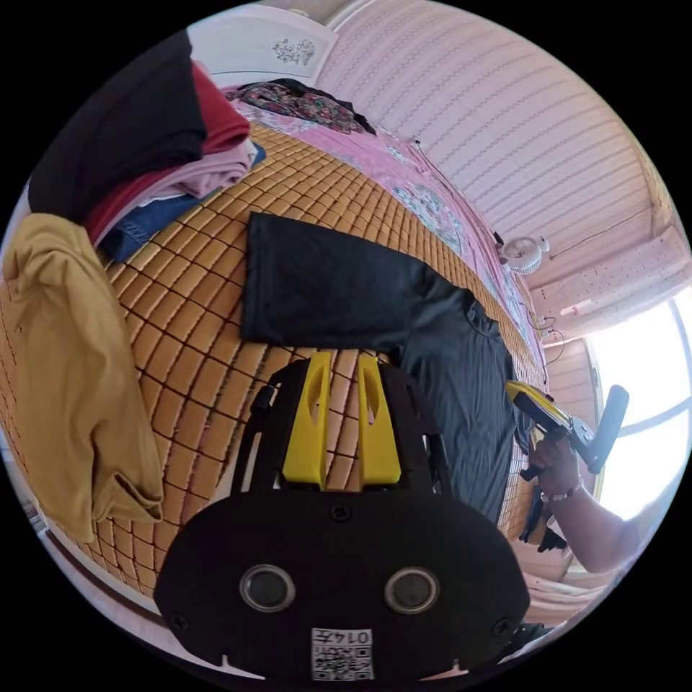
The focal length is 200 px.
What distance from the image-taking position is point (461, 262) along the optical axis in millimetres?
510

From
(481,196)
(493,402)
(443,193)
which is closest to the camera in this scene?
(493,402)

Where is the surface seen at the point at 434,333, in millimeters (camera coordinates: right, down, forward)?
(147, -34, 329)

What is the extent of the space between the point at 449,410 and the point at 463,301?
248 millimetres

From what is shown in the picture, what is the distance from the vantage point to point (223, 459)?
0.142 m

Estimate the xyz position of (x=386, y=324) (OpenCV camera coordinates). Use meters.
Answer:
(0.051, -0.039, 0.270)

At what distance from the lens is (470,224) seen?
2.441ft

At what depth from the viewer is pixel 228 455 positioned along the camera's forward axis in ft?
0.479

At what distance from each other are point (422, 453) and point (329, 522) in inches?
1.61

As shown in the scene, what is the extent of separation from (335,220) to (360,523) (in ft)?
1.144

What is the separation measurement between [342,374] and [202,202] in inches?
11.40

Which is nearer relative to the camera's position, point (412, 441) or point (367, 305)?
point (412, 441)

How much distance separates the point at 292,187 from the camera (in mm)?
259

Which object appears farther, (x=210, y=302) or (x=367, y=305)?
(x=367, y=305)

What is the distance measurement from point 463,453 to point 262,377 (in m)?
0.343

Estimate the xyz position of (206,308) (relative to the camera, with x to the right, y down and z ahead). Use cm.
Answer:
(-13.7, -4.3, 16.5)

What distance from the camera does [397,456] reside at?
0.066m

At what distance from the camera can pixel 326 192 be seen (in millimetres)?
294

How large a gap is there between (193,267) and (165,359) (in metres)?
0.098

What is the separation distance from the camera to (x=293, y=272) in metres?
0.220

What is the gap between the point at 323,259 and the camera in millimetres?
245

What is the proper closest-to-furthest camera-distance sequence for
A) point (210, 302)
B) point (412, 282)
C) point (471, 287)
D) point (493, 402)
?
point (210, 302)
point (412, 282)
point (493, 402)
point (471, 287)
